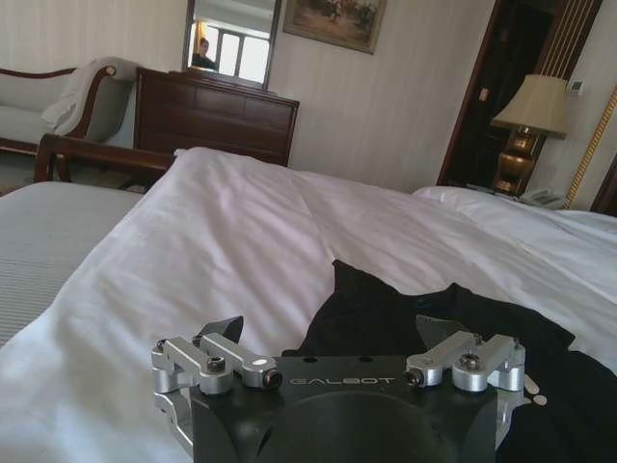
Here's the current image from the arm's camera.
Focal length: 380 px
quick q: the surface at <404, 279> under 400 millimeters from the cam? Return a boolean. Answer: false
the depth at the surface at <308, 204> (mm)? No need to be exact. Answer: approximately 1020 millimeters
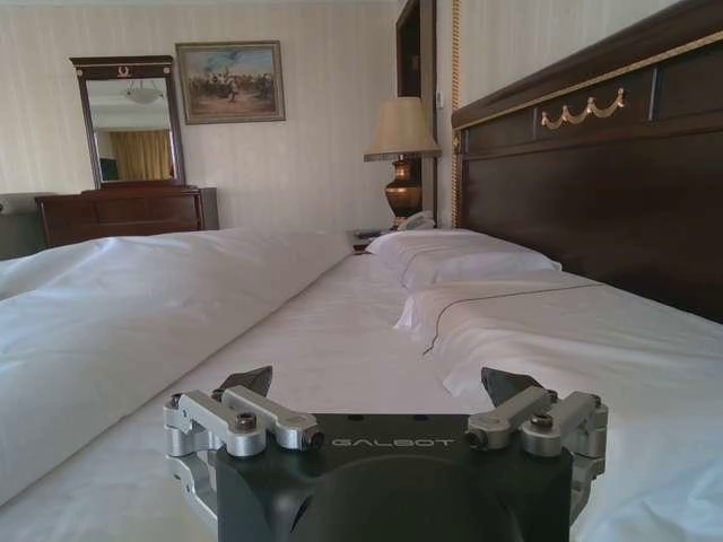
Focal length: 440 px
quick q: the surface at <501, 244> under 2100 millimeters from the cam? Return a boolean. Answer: true
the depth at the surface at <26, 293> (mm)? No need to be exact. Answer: approximately 695 millimeters
